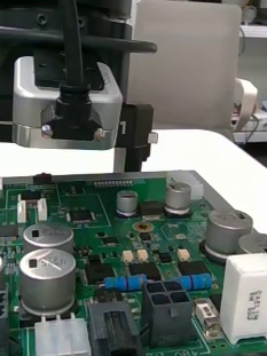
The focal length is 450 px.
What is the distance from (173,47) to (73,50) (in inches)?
73.39

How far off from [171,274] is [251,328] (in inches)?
1.64

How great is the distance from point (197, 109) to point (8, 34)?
72.86 inches

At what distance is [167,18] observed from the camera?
6.246 ft

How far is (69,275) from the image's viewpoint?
141mm

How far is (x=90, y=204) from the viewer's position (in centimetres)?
22.3

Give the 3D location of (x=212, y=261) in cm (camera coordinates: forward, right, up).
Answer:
(17.9, 3.1, -3.3)

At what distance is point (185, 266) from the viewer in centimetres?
17.1

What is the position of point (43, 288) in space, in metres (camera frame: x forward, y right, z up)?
(0.138, -0.027, -0.034)

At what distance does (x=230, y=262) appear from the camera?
0.133m

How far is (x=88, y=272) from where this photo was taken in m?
0.166

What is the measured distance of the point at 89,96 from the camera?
6.41 inches

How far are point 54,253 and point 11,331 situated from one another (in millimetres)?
28

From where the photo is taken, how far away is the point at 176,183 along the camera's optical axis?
22.3cm

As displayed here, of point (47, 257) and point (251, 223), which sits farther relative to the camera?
point (251, 223)

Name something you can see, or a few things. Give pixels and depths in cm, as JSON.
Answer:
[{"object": "black plug", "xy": [117, 352], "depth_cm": 11.3}]

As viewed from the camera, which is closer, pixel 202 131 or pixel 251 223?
pixel 251 223

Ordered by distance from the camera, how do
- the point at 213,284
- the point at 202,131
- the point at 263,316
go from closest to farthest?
the point at 263,316 < the point at 213,284 < the point at 202,131
